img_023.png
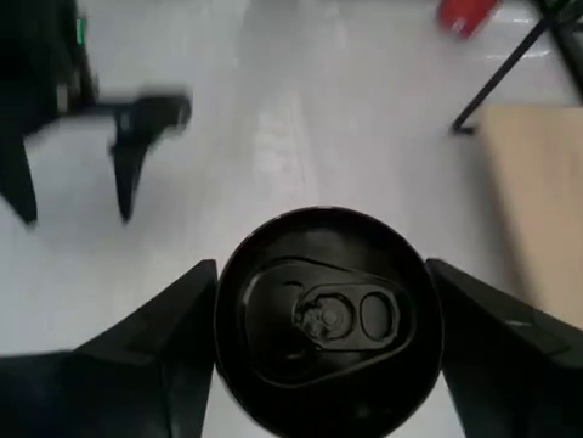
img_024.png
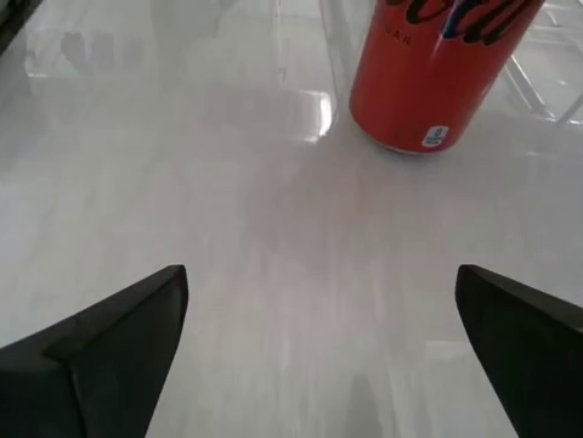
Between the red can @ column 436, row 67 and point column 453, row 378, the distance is 0.133 m.
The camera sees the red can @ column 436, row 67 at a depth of 0.178 m.
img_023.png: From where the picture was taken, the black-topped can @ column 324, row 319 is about 0.091 m away.
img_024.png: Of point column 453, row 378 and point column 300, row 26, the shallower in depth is point column 453, row 378.
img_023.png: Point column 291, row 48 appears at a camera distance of 0.448 m.
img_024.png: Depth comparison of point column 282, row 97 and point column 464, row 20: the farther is point column 282, row 97.
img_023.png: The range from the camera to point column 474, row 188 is 0.413 m.
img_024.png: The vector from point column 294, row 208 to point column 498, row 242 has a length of 0.102 m.
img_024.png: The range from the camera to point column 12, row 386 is 0.046 m.
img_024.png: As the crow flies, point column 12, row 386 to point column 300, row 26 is 0.297 m.
